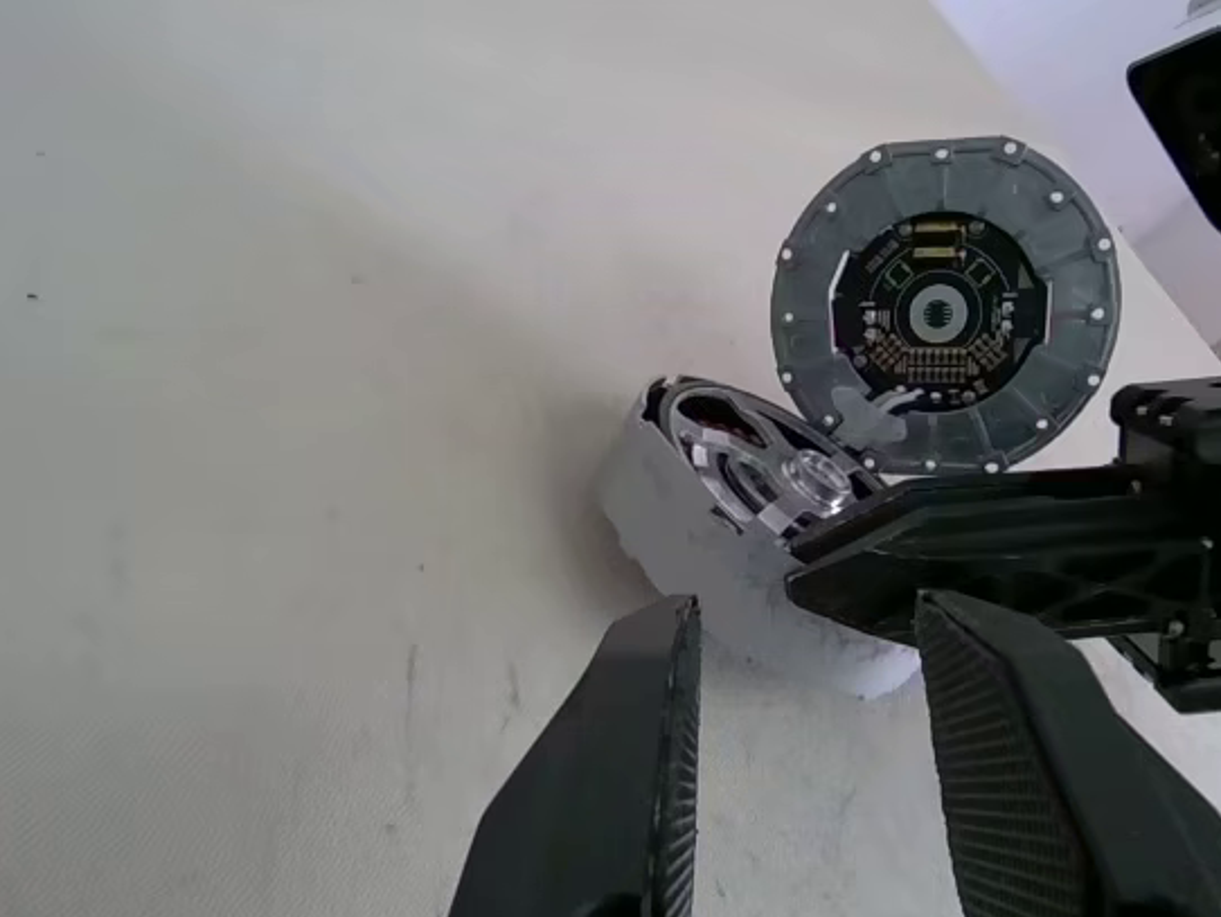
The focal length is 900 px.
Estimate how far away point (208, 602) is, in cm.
16.3
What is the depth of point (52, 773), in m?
0.137
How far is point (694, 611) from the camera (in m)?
0.100
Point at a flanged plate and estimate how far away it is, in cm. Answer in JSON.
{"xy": [949, 289], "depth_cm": 19.7}
